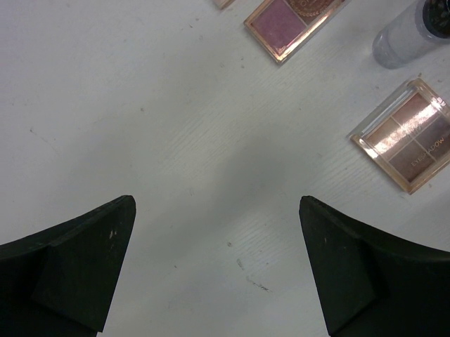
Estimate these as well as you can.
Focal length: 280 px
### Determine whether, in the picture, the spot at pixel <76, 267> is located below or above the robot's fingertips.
below

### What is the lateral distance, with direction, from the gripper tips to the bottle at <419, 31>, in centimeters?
right by 11.8 cm

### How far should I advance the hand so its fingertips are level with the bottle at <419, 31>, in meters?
about 0.082 m

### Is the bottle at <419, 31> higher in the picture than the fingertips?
yes

